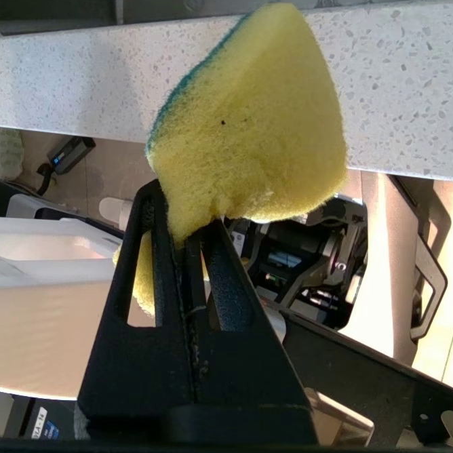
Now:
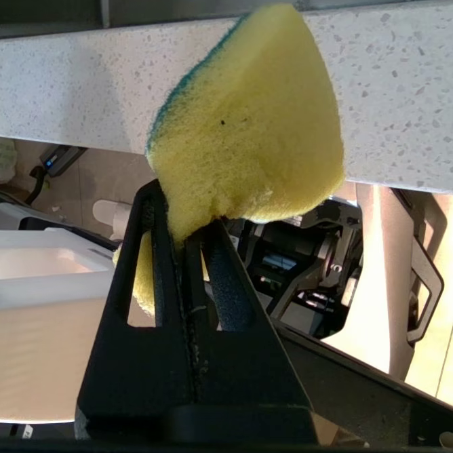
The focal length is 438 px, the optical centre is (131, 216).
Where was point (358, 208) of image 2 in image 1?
[363, 206]
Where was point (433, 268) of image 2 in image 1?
[437, 266]
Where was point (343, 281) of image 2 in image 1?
[347, 279]
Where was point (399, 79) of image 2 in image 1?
[408, 72]
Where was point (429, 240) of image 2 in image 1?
[433, 239]
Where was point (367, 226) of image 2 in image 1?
[372, 223]
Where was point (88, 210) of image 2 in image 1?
[94, 207]
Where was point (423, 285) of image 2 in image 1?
[427, 283]
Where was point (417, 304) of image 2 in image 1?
[420, 302]
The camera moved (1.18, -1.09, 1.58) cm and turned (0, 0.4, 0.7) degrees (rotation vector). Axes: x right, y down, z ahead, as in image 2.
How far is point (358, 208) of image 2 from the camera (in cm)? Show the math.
Match in image 1: (363, 206)
Lens distortion: small
With the camera's turn undone = (363, 206) rotated by (0, -0.4, -0.7) degrees = (359, 203)
Parallax in y = 203 − 208 = -5 px, too small to triangulate
Estimated depth ≈ 91.7 cm
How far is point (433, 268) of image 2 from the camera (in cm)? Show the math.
Match in image 1: (437, 266)
Lens distortion: small
With the camera's turn undone = (437, 266) rotated by (0, -0.4, -0.7) degrees = (433, 262)
Parallax in y = 262 − 268 = -6 px, too small to triangulate
Estimated depth ≈ 88.8 cm
